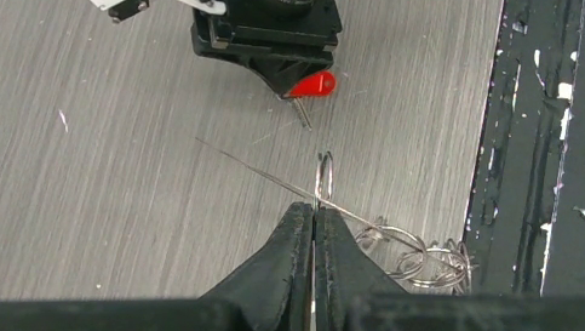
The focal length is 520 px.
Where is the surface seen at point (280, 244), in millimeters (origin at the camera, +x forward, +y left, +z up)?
(109, 2, -16)

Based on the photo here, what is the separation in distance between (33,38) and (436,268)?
1.458ft

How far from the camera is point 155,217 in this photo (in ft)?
1.499

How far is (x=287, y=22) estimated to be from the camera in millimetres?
330

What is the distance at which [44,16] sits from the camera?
0.534m

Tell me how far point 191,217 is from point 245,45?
0.175 meters

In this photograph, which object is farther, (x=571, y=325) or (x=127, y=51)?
(x=127, y=51)

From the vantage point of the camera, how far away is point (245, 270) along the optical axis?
3.74 inches

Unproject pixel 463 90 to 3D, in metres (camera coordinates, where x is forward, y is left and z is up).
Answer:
(0.410, -0.137, 0.060)

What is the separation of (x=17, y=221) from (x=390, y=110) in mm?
352

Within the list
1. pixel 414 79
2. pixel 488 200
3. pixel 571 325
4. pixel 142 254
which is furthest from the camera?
pixel 142 254

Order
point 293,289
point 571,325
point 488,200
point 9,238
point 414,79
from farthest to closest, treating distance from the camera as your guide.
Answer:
point 9,238, point 414,79, point 488,200, point 293,289, point 571,325

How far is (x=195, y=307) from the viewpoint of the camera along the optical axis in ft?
0.115

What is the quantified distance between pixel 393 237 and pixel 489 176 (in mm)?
87

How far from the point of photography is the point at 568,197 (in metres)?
0.372

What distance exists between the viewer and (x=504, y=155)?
0.392m

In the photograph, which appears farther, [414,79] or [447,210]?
[414,79]

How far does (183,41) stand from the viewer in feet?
1.594

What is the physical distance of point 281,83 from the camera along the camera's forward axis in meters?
0.406

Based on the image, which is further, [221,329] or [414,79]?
[414,79]

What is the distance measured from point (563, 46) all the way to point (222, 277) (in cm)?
32.8

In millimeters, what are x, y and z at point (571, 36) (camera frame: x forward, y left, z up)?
(395, -219, 101)

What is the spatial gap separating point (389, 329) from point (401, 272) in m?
0.376
